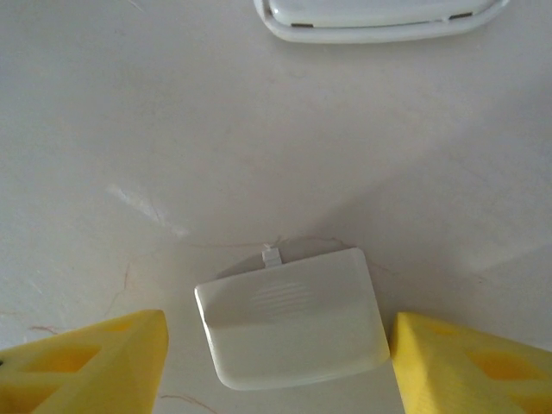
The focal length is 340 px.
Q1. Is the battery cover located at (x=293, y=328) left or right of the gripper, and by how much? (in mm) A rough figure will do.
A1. 4 millimeters to the right

